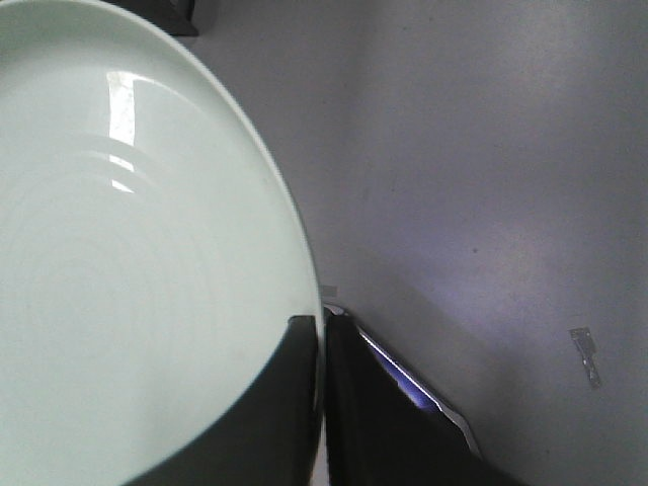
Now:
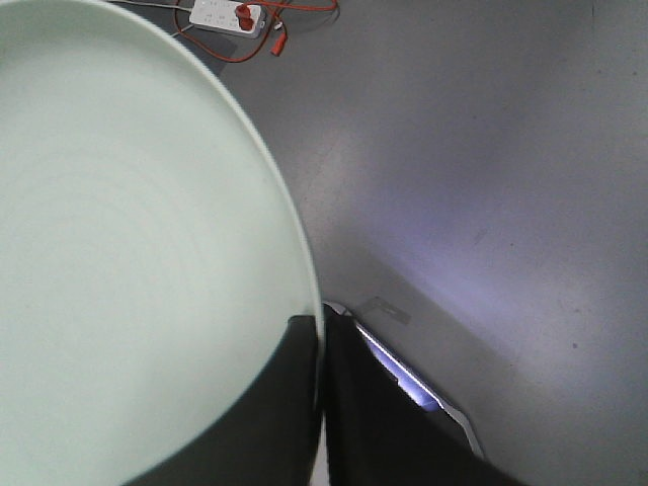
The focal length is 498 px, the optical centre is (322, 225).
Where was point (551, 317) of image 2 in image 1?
[448, 238]
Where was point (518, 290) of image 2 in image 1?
[415, 226]
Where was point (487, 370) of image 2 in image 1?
[415, 304]
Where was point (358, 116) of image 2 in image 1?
hidden
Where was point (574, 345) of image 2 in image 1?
[475, 253]
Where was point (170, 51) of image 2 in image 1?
moved
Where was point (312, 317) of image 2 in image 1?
on the gripper
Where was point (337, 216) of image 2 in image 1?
hidden
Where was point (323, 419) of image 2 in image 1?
on the gripper
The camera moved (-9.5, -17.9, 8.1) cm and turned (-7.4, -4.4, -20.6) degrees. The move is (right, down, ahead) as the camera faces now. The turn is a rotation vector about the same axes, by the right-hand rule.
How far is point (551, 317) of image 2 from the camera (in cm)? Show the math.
In image 1: (448, 238)
Lens distortion: small
With the camera's turn undone = (448, 238) rotated by (7.4, 4.4, 20.6) degrees = (487, 226)
Shift in y = 226 - 317 = -91 px
Pixels from centre = 226 - 225 = 1 px
Depth = (focal length * move down - pixels from centre * move ahead) / shift = (498 * (-17.9) - 1 * 8.1) / (-91) = (-8914.2 - 8.1) / (-91) = -8922.3 / (-91) = 98.0 cm
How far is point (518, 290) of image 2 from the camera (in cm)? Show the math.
In image 1: (415, 226)
Lens distortion: small
With the camera's turn undone = (415, 226) rotated by (7.4, 4.4, 20.6) degrees = (460, 203)
Shift in y = 203 - 290 = -87 px
Pixels from centre = 203 - 225 = -22 px
Depth = (focal length * move down - pixels from centre * move ahead) / shift = (498 * (-17.9) - (-22) * 8.1) / (-87) = (-8914.2 - (-178.2)) / (-87) = -8736 / (-87) = 100.4 cm
